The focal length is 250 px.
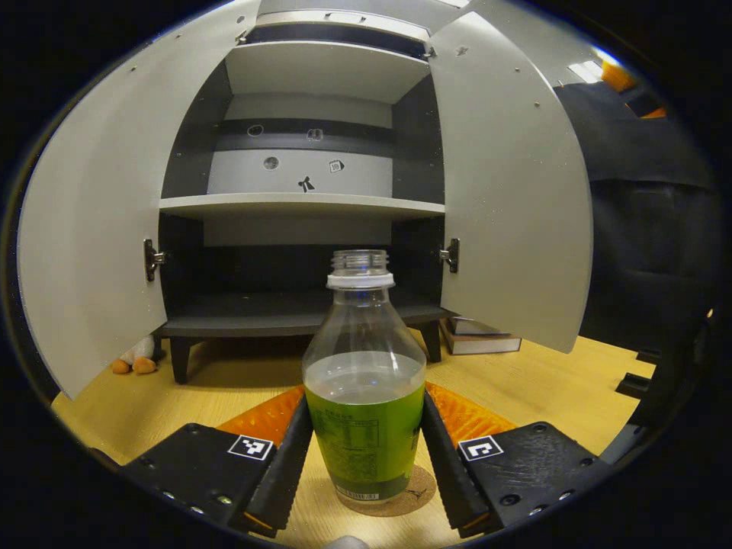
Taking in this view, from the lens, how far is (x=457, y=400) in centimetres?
11.0

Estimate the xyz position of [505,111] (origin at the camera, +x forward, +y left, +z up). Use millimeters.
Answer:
(228, -193, 263)

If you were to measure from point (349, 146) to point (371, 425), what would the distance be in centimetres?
68.8

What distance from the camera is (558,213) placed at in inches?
7.89

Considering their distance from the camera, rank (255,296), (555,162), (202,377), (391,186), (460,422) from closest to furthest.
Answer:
(460,422), (555,162), (202,377), (255,296), (391,186)

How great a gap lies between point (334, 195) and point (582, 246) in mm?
324

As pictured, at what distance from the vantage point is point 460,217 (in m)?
0.368

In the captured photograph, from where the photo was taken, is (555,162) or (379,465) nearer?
(379,465)

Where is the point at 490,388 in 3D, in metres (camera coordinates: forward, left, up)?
(0.348, -0.217, -0.226)

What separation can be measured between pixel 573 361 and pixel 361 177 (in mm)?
761

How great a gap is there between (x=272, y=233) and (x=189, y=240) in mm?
211

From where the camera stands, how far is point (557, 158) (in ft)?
0.595

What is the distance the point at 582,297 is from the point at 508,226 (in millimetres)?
143

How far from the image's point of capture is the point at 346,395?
0.295 ft

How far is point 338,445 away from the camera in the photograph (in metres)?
0.092

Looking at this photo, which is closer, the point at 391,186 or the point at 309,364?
the point at 309,364

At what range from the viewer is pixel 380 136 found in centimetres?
60.9

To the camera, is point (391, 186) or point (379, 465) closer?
point (379, 465)

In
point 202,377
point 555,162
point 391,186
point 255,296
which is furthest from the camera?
point 391,186

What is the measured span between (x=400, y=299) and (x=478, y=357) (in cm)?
22.6

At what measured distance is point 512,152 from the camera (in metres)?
0.244

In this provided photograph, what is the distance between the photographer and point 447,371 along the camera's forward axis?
41.5cm

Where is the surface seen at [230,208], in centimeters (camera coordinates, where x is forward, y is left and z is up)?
(34.2, 21.8, 12.1)
